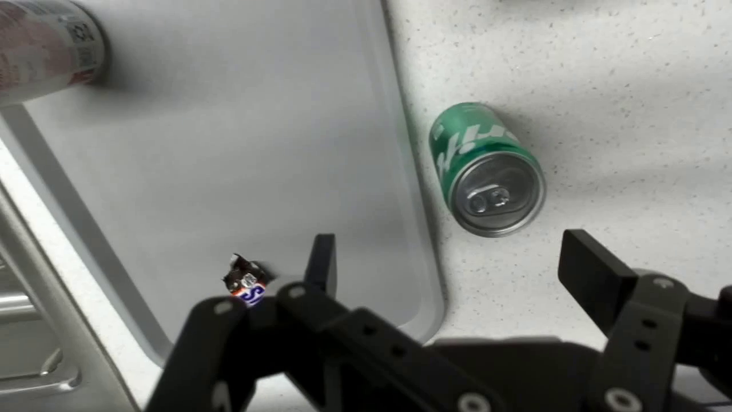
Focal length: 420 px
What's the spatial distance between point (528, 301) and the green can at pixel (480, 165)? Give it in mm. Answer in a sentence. It comes to 218 mm.
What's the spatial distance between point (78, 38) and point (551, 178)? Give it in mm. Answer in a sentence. It comes to 347 mm.
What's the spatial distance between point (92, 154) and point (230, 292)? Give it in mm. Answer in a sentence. It comes to 158 mm.
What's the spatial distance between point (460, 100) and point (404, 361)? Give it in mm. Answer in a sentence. It comes to 258 mm.
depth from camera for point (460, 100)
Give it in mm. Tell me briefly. Roughly 309 mm from the viewpoint.
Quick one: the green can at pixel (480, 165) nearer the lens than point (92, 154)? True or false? true
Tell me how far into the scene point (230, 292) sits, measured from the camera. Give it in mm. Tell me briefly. Looks like 364 mm.
